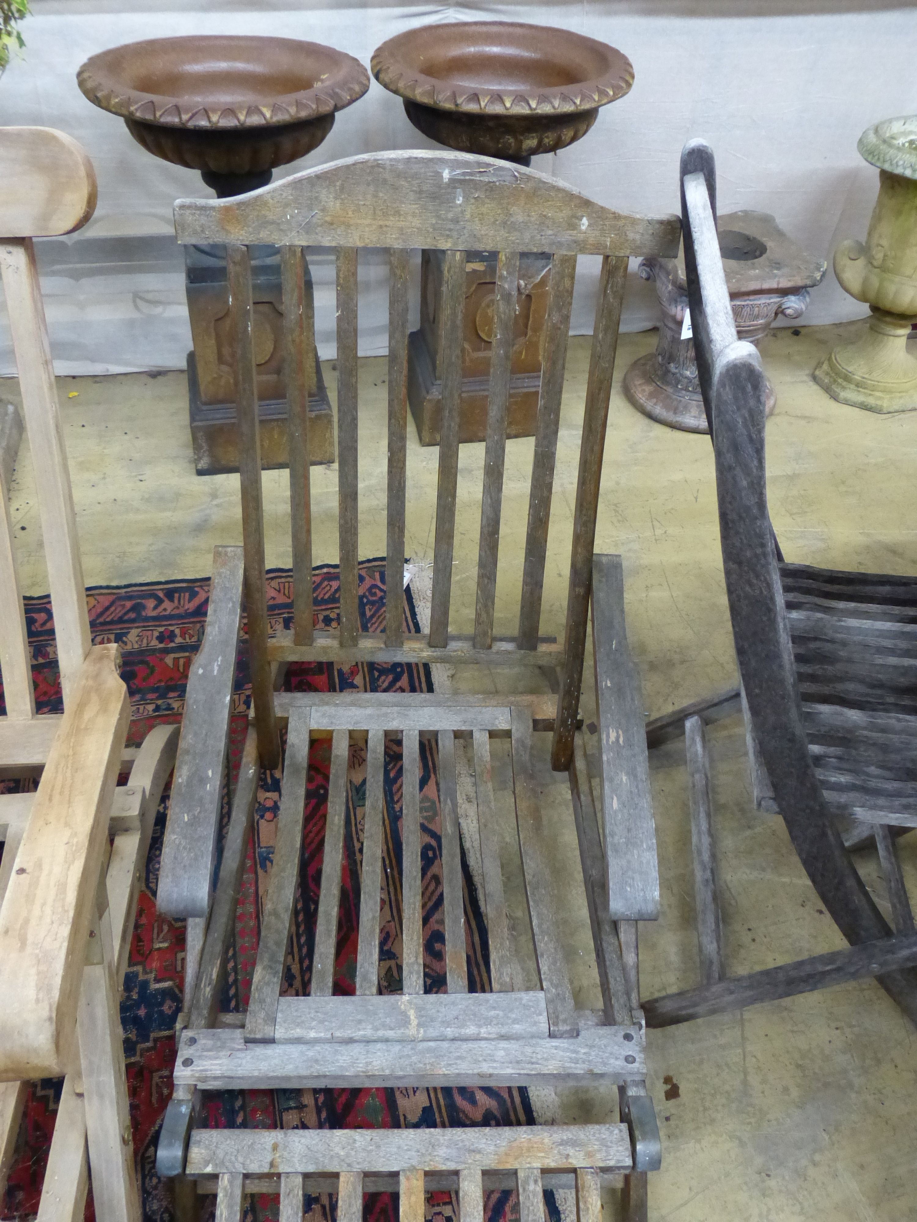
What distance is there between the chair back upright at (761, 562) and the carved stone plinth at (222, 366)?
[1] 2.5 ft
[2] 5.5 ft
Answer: [2] 5.5 ft
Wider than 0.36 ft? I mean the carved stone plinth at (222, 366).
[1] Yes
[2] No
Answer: [1] Yes
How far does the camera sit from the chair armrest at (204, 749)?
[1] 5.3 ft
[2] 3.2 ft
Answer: [1] 5.3 ft
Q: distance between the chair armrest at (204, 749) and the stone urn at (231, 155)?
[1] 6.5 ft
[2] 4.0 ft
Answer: [2] 4.0 ft
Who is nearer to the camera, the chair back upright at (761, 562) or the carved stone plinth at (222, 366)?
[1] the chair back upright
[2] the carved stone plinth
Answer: [1] the chair back upright
